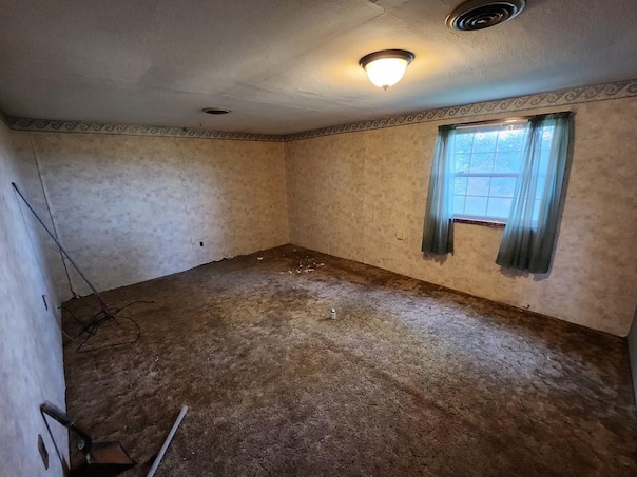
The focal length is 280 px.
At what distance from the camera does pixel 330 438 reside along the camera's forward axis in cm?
162

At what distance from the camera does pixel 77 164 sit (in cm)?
329

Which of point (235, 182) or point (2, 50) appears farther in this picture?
point (235, 182)

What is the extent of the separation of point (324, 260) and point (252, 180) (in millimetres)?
1883

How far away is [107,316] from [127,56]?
8.53ft

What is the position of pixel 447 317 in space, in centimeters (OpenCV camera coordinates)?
(130, 80, 282)

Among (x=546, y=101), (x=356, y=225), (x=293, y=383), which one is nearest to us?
(x=293, y=383)

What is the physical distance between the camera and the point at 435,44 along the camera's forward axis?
4.66 ft

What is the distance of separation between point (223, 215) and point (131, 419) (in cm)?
326

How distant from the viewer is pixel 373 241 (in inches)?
164

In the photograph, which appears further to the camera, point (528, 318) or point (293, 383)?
point (528, 318)

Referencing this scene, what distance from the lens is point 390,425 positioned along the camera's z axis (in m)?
1.69

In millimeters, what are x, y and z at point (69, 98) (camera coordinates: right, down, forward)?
(-1960, -1104, 2187)

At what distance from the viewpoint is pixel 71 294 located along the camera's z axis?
3.40 metres

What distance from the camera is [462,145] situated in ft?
10.3

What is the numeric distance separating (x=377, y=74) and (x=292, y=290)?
2.61m

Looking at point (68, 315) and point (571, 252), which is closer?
point (571, 252)

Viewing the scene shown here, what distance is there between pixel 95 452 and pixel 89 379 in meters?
0.81

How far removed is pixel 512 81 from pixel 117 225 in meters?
4.48

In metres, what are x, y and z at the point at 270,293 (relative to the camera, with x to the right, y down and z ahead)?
(-0.60, 0.68, 3.46)

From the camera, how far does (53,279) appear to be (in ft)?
10.5

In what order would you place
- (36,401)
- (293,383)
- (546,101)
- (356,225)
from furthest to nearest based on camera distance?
(356,225), (546,101), (293,383), (36,401)

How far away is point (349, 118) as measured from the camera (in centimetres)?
359
